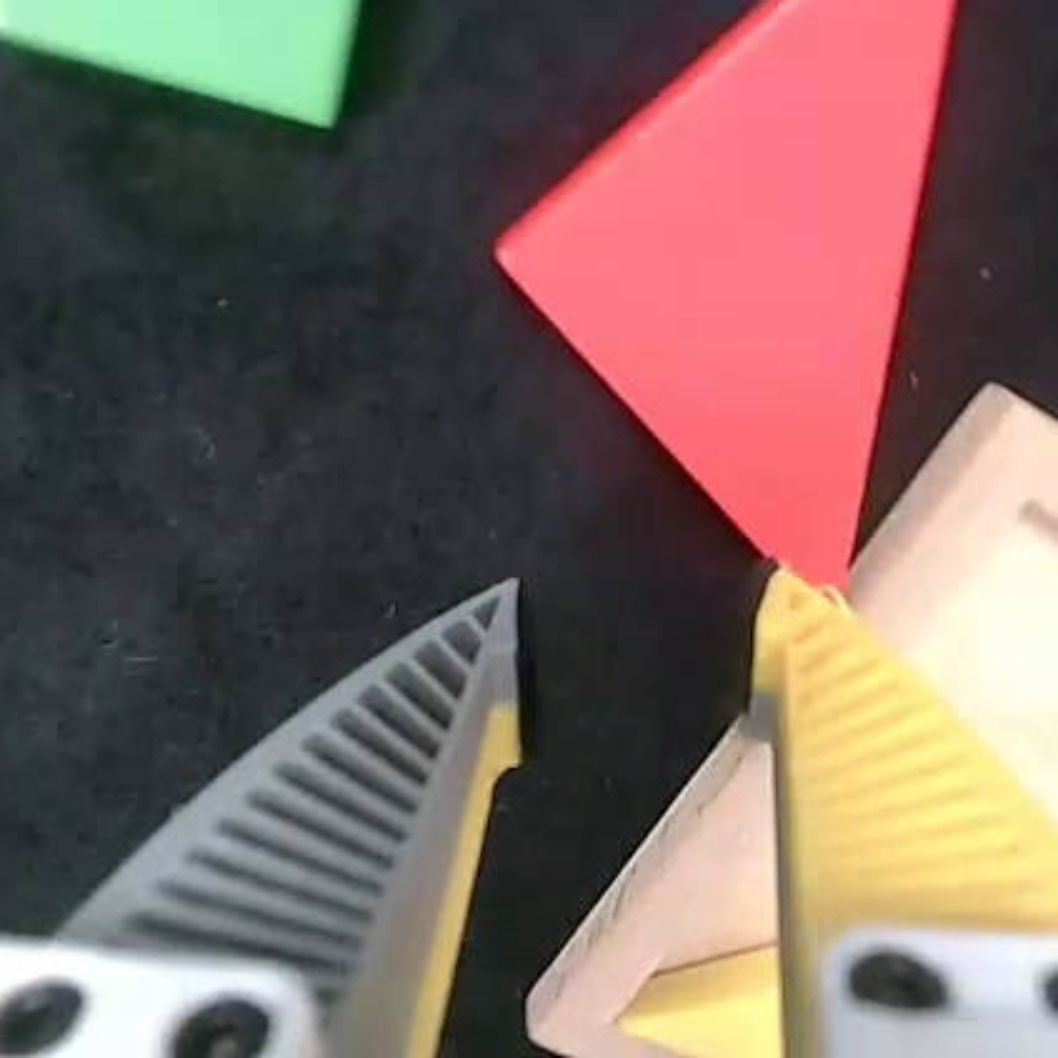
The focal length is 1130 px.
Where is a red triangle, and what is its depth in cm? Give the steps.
Pixel: (784, 283)
Edges: (586, 159), (913, 222)
Apparent size = sqrt((913 - 586)^2 + (222 - 159)^2) = 333 px
Real size: about 4.4 cm
Distance from the camera = focal length * real size / apparent size = 1130 * 4.4 / 333 = 14.9 cm
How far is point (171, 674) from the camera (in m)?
0.164
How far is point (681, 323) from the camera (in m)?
0.149
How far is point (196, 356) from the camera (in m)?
0.150
